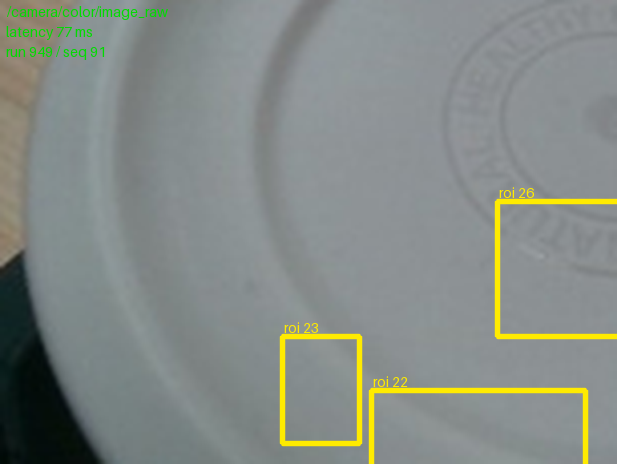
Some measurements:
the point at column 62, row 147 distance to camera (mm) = 75
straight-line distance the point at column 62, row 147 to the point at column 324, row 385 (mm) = 29
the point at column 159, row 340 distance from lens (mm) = 67
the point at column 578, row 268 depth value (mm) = 72
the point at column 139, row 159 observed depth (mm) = 76
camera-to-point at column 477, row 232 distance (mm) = 75
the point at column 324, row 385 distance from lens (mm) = 68
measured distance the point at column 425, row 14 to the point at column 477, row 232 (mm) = 24
